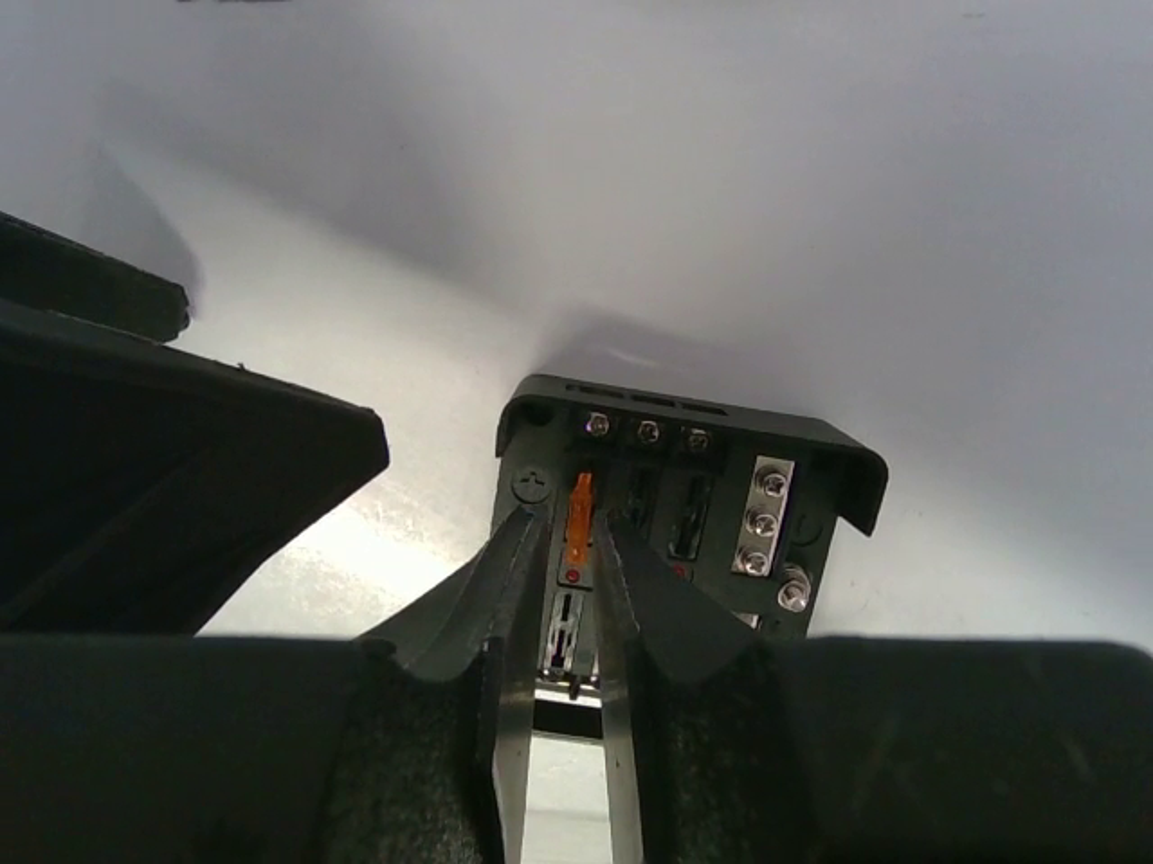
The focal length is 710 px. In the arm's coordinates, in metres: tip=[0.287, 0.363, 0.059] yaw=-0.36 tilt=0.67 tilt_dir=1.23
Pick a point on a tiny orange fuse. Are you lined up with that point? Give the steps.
Tiny orange fuse: at (573, 530)
Where the gripper would land if lowered vertically: (560, 491)
Offset right in the image ≈ 0.003 m
Offset up in the image ≈ -0.008 m
Image right, in the arm's axes = (cos(yaw), sin(yaw)) = (cos(-0.36), sin(-0.36)) = (0.936, -0.352)
Image up, in the arm's axes = (-sin(yaw), cos(yaw)) = (0.352, 0.936)
Move = offset right * image right + offset up * image up = 0.003 * (0.936, -0.352) + (-0.008) * (0.352, 0.936) = (0.000, -0.009) m
Target = tip + move = (0.287, 0.363) + (0.000, -0.009) = (0.287, 0.354) m
Length of the move = sqrt(0.000^2 + (-0.009)^2) = 0.009 m
Lined up (within 0.02 m)? 0.009 < 0.02, so yes
